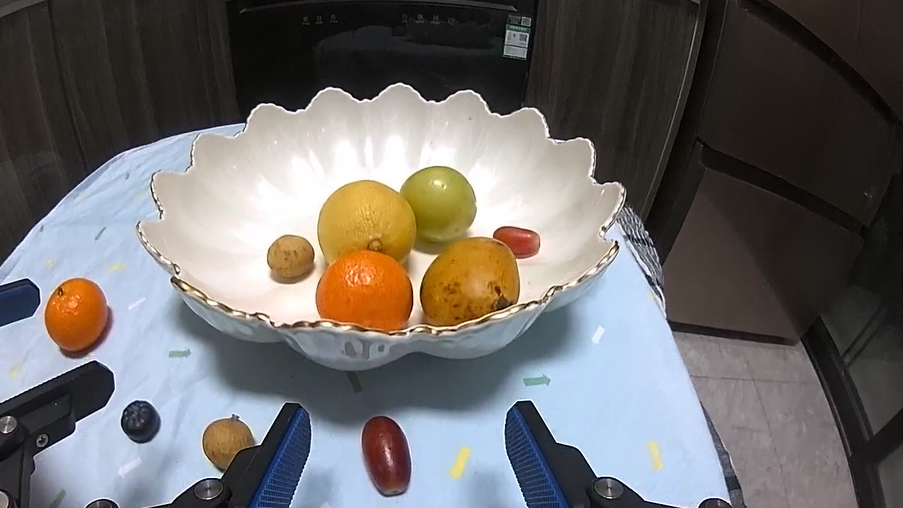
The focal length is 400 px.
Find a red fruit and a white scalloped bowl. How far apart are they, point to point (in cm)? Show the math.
Red fruit: at (385, 448), depth ≈ 15.1 cm
White scalloped bowl: at (255, 186), depth ≈ 28.3 cm
Difference across the image ≈ 18.2 cm
Depth difference = 28.3 - 15.1 = 13.2 cm
Straight-line distance = √(difference across the image² + depth difference²) = √(18.2² + 13.2²) = 22.5 cm
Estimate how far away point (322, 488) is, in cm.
15.1
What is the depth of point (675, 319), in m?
0.83
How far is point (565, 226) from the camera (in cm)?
23.1
